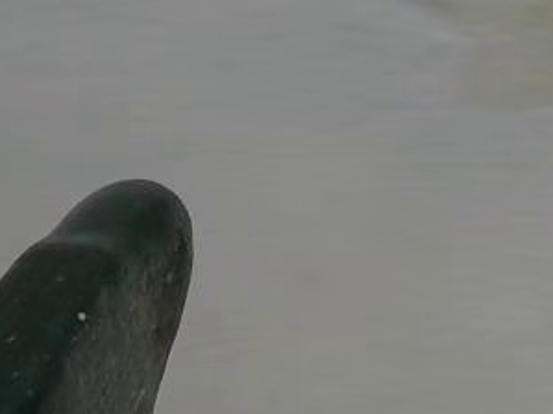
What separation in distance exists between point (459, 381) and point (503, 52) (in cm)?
14.9

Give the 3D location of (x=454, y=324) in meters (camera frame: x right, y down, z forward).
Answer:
(0.072, 0.048, 0.300)

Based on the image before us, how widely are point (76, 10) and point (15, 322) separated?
0.678 feet

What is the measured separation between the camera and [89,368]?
0.070 meters

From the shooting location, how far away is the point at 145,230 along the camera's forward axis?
0.293ft

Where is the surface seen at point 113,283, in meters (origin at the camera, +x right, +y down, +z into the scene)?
(-0.016, 0.007, 0.076)

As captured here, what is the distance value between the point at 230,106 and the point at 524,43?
0.337ft

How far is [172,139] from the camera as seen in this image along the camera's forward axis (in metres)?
0.277

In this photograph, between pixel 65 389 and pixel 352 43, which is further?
pixel 352 43

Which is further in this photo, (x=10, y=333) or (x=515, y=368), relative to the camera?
(x=515, y=368)

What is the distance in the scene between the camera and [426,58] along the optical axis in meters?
0.241

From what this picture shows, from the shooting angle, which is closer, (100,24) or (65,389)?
(65,389)

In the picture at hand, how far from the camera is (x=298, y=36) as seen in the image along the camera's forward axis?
246 mm

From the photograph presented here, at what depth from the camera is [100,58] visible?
0.264 meters

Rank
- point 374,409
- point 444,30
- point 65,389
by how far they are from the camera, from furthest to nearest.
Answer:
point 374,409, point 444,30, point 65,389

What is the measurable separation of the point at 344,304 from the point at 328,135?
0.076 metres

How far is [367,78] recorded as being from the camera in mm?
250

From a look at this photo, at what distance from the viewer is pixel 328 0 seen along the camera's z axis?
9.35 inches

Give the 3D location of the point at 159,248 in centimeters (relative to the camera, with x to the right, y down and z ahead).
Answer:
(-1.3, 0.5, 9.1)

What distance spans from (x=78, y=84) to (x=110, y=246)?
203 mm

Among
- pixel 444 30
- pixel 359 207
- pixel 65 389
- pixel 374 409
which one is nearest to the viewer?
pixel 65 389

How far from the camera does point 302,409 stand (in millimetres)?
341
